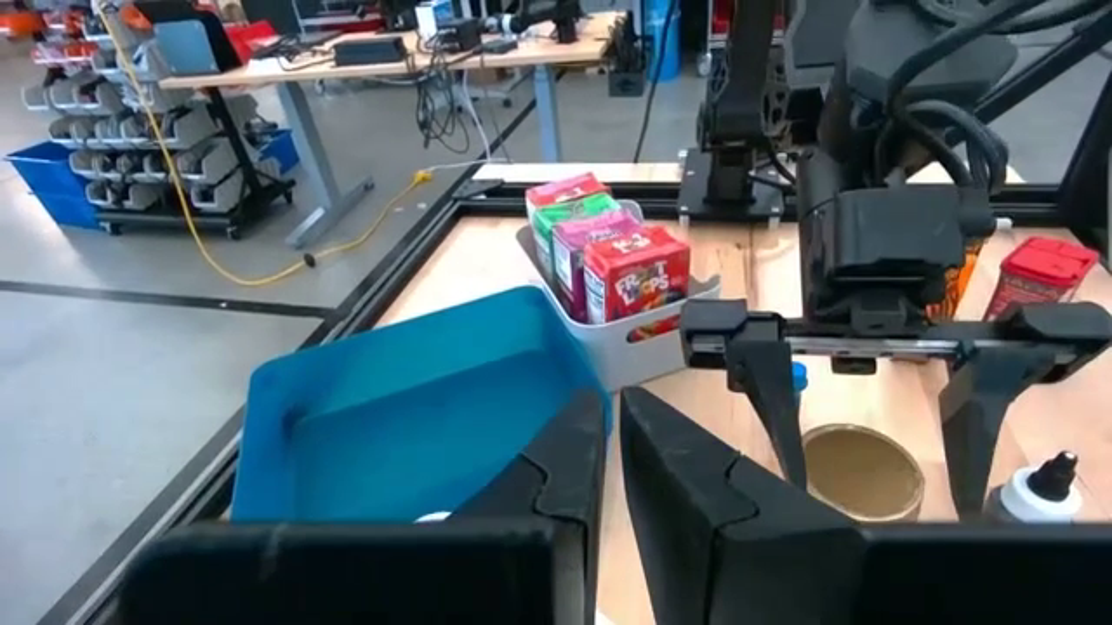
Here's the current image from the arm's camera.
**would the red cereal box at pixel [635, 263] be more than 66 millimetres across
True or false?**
True.

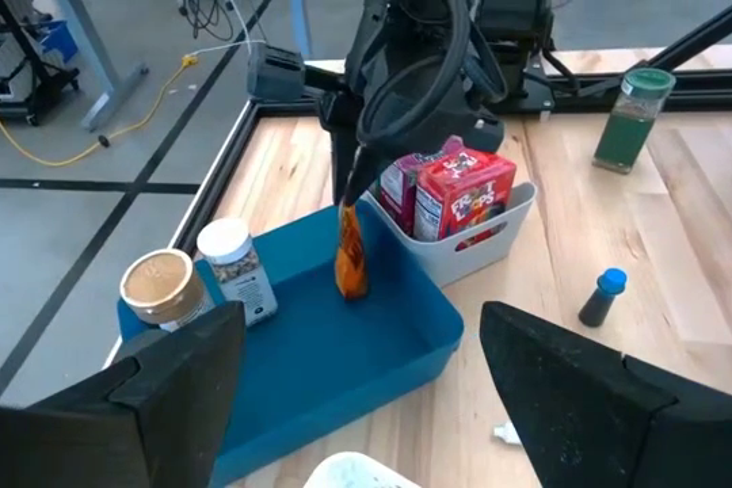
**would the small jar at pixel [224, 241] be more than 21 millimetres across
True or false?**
True.

